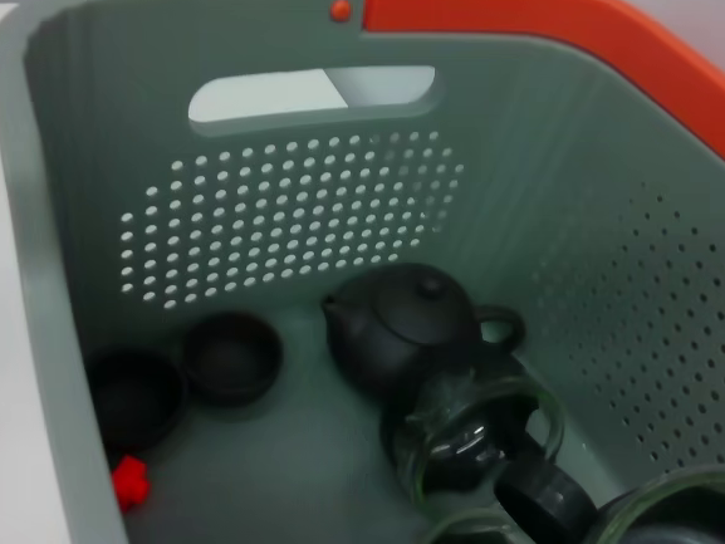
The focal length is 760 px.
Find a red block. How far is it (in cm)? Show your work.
Position in the image: (128, 481)
Edges: (125, 457), (135, 505)
Size in the image = √((135 - 125)² + (505 - 457)²) = 49 px
Real size ≈ 2.0 cm
Distance from the camera = focal length · real size / size in the image = 760 · 2.0 / 49 = 31.0 cm
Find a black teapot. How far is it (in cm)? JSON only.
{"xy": [401, 326], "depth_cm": 36.5}
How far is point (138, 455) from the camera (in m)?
0.338
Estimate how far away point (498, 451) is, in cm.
36.3
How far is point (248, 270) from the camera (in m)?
0.366
